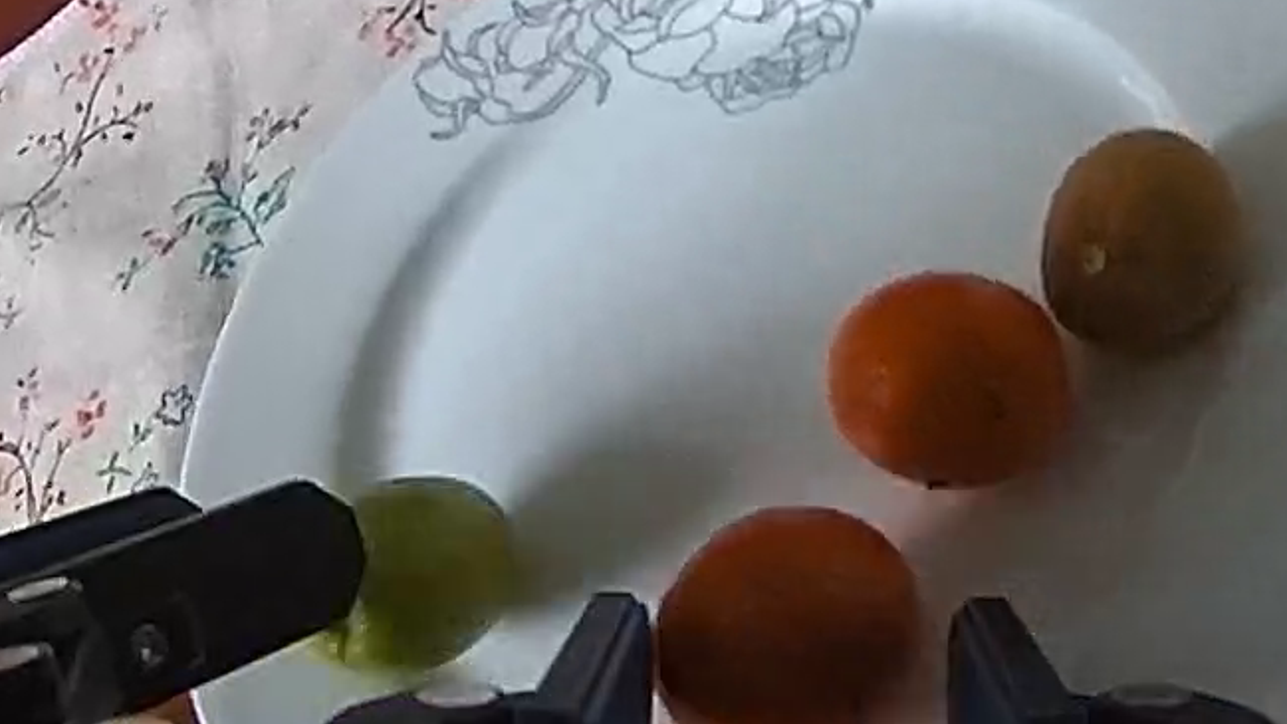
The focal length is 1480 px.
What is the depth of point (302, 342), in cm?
25.9
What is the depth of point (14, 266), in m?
0.348
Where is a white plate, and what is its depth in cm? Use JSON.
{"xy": [580, 252], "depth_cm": 25.3}
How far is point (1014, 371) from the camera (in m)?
0.182
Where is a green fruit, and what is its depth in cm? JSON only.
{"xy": [435, 540], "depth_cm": 19.9}
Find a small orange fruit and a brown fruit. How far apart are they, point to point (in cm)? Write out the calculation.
Small orange fruit: pixel (942, 369), depth ≈ 18.2 cm
Brown fruit: pixel (1141, 262), depth ≈ 18.3 cm
Difference across the image ≈ 2.9 cm
Depth difference = 18.3 − 18.2 = 0.1 cm
Straight-line distance = √(difference across the image² + depth difference²) = √(2.9² + 0.1²) = 2.9 cm
